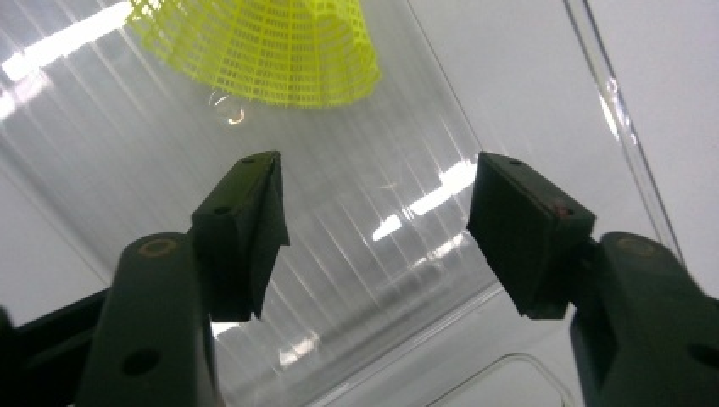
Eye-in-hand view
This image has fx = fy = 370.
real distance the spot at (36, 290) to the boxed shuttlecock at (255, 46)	123 millimetres
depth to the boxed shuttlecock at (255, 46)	127 millimetres
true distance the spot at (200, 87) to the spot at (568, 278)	130 millimetres
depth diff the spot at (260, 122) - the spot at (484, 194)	34 millimetres
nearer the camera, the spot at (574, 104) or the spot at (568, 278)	the spot at (568, 278)
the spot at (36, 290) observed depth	138 millimetres
